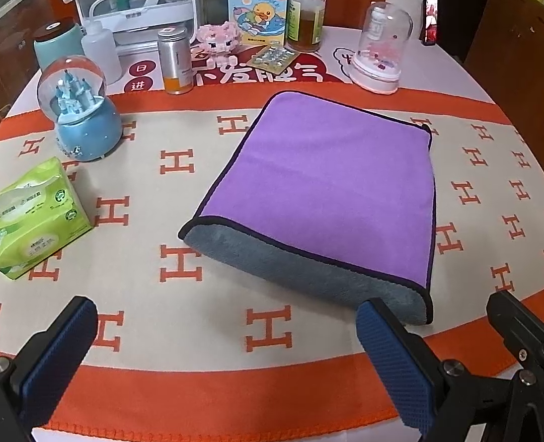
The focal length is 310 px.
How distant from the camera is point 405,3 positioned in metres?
0.670

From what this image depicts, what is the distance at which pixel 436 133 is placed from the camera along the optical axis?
1.649 ft

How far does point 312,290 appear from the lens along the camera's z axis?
312 millimetres

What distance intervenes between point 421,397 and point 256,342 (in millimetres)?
242

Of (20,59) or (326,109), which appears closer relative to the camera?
(326,109)

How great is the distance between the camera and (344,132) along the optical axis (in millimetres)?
459

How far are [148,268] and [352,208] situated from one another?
25.6cm

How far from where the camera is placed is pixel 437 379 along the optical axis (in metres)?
0.070

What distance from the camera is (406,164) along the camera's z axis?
0.437m

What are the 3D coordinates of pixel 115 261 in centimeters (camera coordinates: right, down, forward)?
(-17.7, 4.8, 31.9)

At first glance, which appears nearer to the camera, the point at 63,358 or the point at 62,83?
the point at 63,358

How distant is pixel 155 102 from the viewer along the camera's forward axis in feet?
1.539

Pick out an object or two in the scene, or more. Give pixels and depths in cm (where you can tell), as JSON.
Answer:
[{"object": "blue snow globe", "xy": [82, 113], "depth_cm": 33.8}, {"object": "can", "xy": [178, 60], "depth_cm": 43.5}, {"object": "green tissue pack", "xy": [34, 219], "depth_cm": 26.8}, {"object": "glass dome", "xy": [382, 48]}, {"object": "table", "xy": [175, 380], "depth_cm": 26.3}, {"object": "purple towel", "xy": [331, 183], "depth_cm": 40.3}]

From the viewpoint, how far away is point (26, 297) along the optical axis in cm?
27.6

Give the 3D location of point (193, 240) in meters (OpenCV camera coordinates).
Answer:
(-0.083, 0.022, 0.324)

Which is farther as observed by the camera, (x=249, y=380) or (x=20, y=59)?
(x=20, y=59)

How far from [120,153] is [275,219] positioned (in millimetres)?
246

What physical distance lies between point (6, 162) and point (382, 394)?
2.095 ft
